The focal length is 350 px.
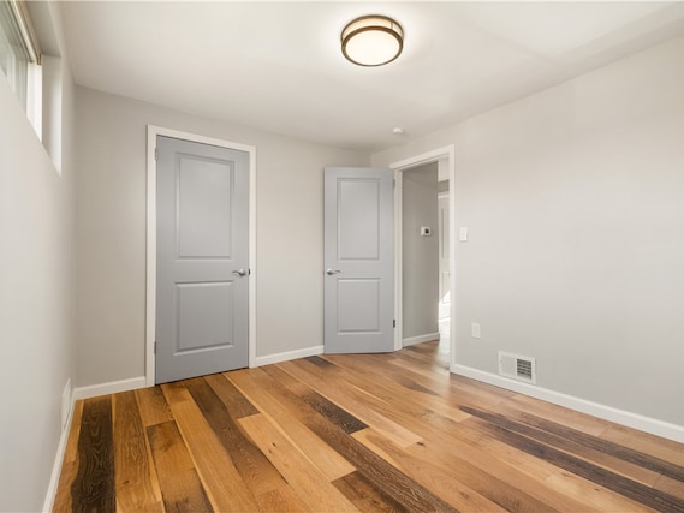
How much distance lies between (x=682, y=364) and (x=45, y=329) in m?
3.15

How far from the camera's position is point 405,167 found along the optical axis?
372 cm

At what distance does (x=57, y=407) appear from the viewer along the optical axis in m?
1.73

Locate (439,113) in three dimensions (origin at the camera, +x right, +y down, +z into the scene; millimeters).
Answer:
(831, -1213, 2919)

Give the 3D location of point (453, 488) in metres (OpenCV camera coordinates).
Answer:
(0.50, 1.03, 1.52)

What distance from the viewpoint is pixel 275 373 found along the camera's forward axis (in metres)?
3.10

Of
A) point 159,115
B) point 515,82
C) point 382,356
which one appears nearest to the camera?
point 515,82

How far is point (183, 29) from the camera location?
6.28 ft

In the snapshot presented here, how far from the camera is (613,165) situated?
2.13 metres

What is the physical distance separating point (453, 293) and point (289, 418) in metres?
1.74

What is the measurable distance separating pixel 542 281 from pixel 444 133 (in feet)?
5.31

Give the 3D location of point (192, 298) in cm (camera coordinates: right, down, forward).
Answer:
(-126, 36, 300)

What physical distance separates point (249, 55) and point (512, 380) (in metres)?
2.92

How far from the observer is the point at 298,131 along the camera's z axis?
3.40m

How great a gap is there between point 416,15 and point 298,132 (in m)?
1.87

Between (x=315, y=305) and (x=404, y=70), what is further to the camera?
(x=315, y=305)

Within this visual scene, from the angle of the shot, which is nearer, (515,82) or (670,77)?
(670,77)

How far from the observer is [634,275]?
203 centimetres

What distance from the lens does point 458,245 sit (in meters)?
3.07

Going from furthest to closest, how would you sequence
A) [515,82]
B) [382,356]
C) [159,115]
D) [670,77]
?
[382,356]
[159,115]
[515,82]
[670,77]

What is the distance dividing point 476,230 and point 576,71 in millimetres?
1274

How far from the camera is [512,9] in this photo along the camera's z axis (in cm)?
169
